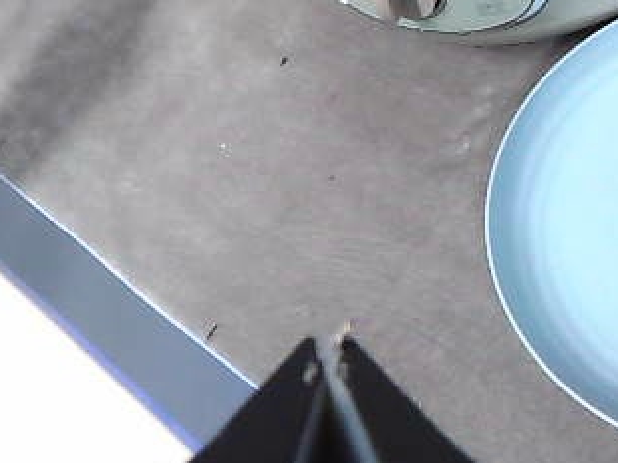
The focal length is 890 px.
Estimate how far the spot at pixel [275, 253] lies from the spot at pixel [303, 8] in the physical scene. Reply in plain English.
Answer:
Roughly 14.8 cm.
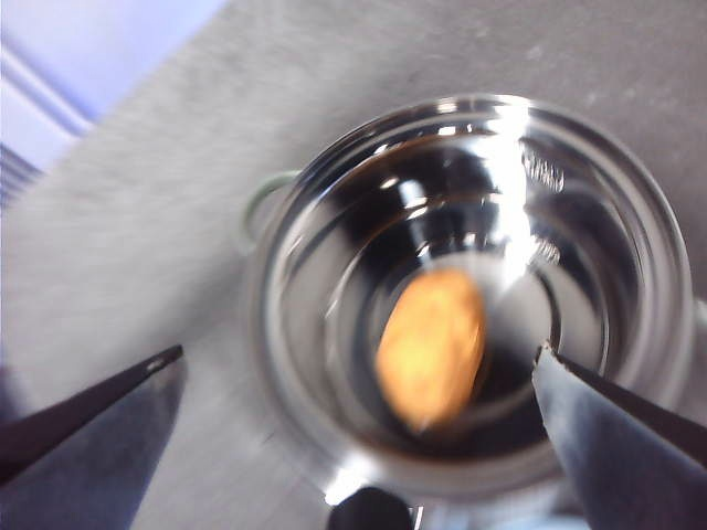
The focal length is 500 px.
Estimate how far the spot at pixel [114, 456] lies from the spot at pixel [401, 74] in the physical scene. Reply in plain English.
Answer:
Roughly 49.7 cm.
